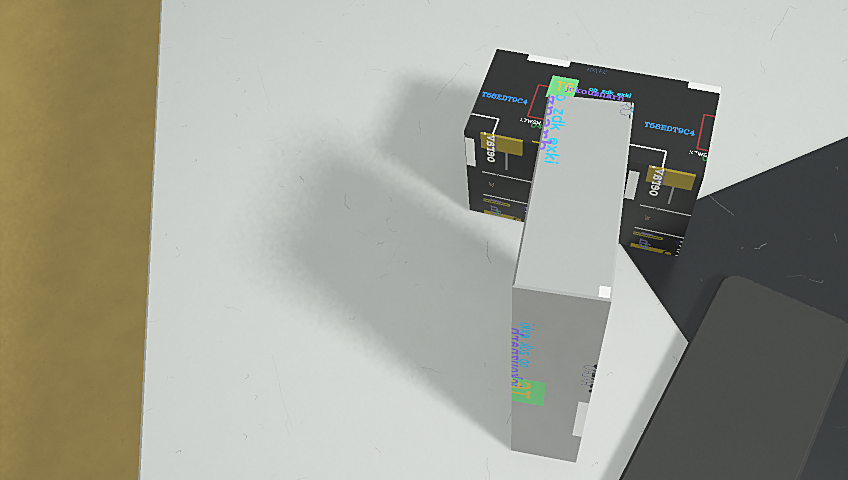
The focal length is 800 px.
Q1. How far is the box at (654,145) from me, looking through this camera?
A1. 41 cm

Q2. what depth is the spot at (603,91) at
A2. 43 cm

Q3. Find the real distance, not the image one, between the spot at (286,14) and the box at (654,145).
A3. 32 cm

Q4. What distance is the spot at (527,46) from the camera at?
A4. 57 cm

